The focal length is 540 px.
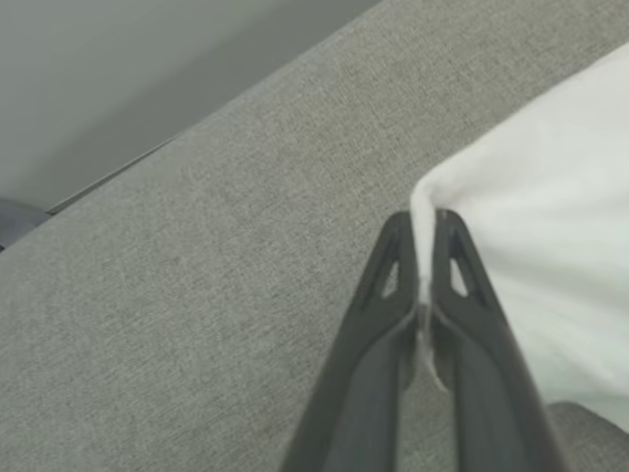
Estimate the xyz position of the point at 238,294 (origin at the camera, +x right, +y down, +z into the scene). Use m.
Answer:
(-0.026, 0.020, 0.198)

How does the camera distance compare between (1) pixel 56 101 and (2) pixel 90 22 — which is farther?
(1) pixel 56 101

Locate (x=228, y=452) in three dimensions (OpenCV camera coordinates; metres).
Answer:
(-0.027, 0.069, 0.184)

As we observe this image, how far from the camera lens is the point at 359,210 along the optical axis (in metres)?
0.189

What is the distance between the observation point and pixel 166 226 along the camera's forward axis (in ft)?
0.733

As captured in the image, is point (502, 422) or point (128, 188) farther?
point (128, 188)

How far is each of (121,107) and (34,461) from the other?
13.41 inches

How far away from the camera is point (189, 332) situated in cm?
20.2

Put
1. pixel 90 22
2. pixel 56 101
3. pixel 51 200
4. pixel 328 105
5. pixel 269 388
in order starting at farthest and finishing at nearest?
pixel 51 200 → pixel 56 101 → pixel 90 22 → pixel 328 105 → pixel 269 388

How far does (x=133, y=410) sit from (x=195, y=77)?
0.347 meters

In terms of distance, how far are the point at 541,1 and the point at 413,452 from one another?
0.543 ft

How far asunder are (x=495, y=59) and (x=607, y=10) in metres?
0.044

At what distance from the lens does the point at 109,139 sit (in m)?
0.522

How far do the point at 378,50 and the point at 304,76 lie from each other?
1.32 inches

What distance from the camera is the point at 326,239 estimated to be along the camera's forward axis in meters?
0.191

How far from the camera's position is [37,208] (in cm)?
58.7

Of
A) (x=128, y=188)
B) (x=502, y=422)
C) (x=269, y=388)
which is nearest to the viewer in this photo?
(x=502, y=422)

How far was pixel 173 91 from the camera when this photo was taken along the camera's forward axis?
1.606 feet

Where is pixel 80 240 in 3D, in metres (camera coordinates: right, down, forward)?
(-0.096, 0.001, 0.240)

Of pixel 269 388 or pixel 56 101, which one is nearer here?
pixel 269 388

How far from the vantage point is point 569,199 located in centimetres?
11.0

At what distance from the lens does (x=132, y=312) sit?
215 millimetres

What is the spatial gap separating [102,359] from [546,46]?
198 millimetres
